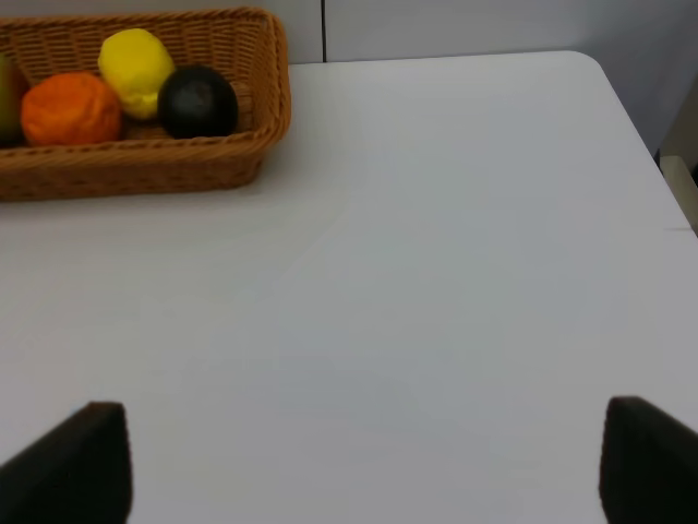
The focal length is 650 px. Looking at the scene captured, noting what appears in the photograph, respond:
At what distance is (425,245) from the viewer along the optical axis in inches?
19.34

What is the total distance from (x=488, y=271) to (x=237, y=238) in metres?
0.188

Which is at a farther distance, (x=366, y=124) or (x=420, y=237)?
(x=366, y=124)

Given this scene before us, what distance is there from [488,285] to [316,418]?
157mm

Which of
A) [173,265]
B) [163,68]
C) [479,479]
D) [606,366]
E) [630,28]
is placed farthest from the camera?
[630,28]

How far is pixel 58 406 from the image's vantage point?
15.91 inches

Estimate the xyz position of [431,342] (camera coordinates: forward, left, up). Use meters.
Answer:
(0.432, -0.055, -0.050)

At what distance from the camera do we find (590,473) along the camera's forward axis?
1.223 feet

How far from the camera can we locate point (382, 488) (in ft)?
1.206

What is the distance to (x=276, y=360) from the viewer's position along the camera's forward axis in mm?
423

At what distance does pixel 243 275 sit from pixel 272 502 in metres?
0.168

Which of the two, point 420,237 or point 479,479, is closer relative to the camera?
point 479,479

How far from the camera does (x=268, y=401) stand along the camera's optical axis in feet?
1.326

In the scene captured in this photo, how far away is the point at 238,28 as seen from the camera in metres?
0.594

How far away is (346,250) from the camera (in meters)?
0.488

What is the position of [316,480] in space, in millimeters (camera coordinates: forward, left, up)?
(371, 18, -120)

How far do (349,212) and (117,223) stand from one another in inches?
7.05

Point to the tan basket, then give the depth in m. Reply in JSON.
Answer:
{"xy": [165, 164], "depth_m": 0.489}
